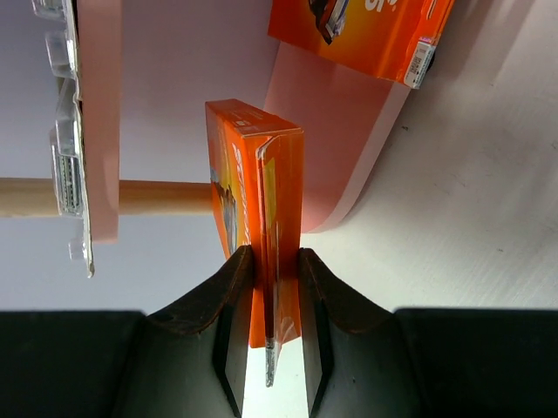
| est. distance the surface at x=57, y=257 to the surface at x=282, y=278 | 37.2 cm |
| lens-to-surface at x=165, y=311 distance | 8.1 cm |
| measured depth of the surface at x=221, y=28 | 31.8 cm |
